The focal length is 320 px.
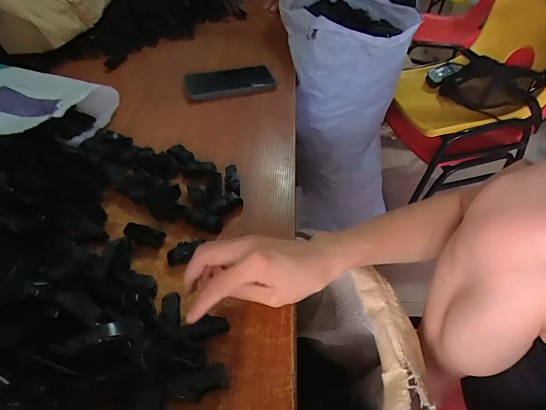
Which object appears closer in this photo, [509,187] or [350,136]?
[509,187]

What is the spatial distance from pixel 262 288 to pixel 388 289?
148mm

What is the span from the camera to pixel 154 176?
429 millimetres

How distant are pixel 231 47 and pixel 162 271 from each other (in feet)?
1.733

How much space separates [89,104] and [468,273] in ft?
1.911

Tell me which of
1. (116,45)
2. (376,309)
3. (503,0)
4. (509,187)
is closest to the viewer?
(509,187)

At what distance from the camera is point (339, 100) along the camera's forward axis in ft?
2.101

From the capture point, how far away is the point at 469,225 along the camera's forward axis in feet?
0.757

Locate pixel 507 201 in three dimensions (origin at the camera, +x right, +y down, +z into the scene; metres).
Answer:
(0.152, -0.002, 0.209)

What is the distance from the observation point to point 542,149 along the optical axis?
0.254m

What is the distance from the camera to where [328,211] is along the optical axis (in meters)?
0.826

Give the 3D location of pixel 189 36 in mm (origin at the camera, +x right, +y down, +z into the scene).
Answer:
(-195, -394, 759)

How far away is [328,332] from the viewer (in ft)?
1.388

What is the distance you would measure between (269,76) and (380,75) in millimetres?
216

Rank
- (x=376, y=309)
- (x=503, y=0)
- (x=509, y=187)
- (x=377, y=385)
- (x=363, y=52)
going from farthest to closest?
(x=503, y=0) > (x=363, y=52) > (x=377, y=385) > (x=376, y=309) > (x=509, y=187)

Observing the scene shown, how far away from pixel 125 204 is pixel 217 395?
0.853 feet

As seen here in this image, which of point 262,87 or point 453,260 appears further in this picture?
point 262,87

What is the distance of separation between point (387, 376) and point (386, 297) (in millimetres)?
74

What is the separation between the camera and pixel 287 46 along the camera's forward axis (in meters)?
0.687

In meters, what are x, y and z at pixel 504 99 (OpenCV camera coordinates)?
(0.644, -0.292, 0.900)

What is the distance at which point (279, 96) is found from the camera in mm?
599

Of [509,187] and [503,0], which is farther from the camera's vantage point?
[503,0]

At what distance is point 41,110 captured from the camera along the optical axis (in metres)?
0.431
